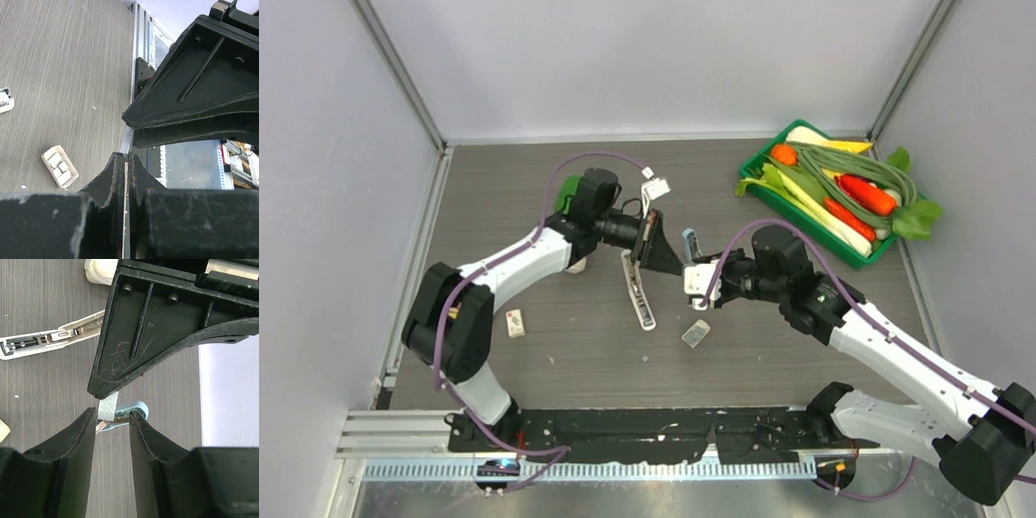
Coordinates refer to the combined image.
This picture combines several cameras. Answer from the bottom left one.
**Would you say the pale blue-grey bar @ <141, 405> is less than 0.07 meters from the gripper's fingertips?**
No.

